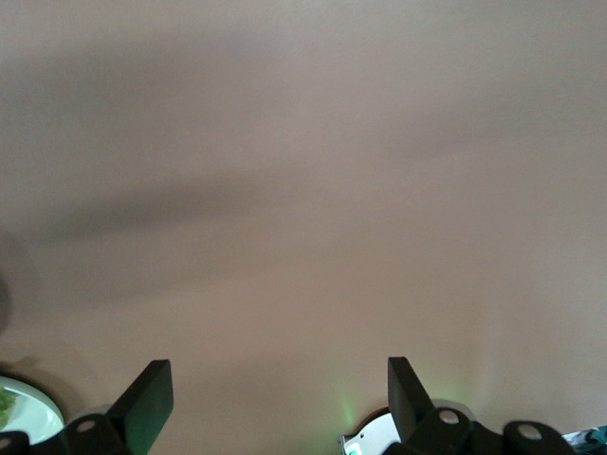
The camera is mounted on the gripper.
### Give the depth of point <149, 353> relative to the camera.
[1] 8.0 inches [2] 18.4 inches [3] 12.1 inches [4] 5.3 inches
2

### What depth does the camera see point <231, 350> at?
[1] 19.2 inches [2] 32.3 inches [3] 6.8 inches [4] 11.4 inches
1

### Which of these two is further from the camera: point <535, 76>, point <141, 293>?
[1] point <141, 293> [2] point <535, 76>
1

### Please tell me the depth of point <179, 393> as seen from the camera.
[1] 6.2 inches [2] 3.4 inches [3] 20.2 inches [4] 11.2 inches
3

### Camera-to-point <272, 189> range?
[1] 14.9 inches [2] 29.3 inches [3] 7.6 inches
1

